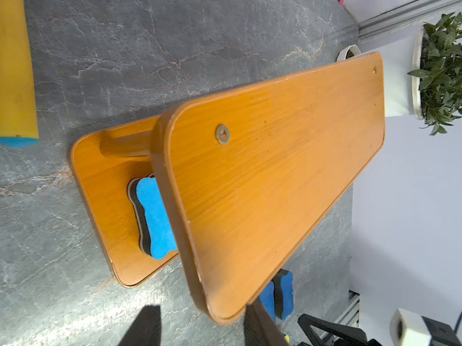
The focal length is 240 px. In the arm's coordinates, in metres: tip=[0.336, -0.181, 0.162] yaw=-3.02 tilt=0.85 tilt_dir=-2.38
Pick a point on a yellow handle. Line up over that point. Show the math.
Yellow handle: at (11, 80)
Spot straight below the gripper: (84, 245)
Offset right in the image ≈ -0.049 m
Offset up in the image ≈ 0.111 m
Image right, in the arm's axes = (cos(yaw), sin(yaw)) = (cos(-3.02), sin(-3.02)) = (-0.993, -0.121)
Image up, in the arm's axes = (-sin(yaw), cos(yaw)) = (0.121, -0.993)
Move = offset right × image right + offset up × image up = -0.049 × (-0.993, -0.121) + 0.111 × (0.121, -0.993) = (0.062, -0.104) m
New position = tip + move = (0.336, -0.181) + (0.062, -0.104) = (0.398, -0.285) m
Distance to move = √(0.062² + (-0.104)²) = 0.121 m
Lined up before the move (within 0.02 m)? 0.121 ≥ 0.02, so no
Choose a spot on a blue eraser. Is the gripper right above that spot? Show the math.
Blue eraser: at (164, 244)
Spot straight below the gripper: (84, 245)
Offset right in the image ≈ 0.059 m
Offset up in the image ≈ -0.004 m
Image right, in the arm's axes = (cos(yaw), sin(yaw)) = (cos(-3.02), sin(-3.02)) = (-0.993, -0.121)
Image up, in the arm's axes = (-sin(yaw), cos(yaw)) = (0.121, -0.993)
Move = offset right × image right + offset up × image up = 0.059 × (-0.993, -0.121) + (-0.004) × (0.121, -0.993) = (-0.059, -0.003) m
New position = tip + move = (0.336, -0.181) + (-0.059, -0.003) = (0.277, -0.184) m
Distance to move = √((-0.059)² + (-0.003)²) = 0.059 m
Lined up (within 0.02 m)? 0.059 ≥ 0.02, so no
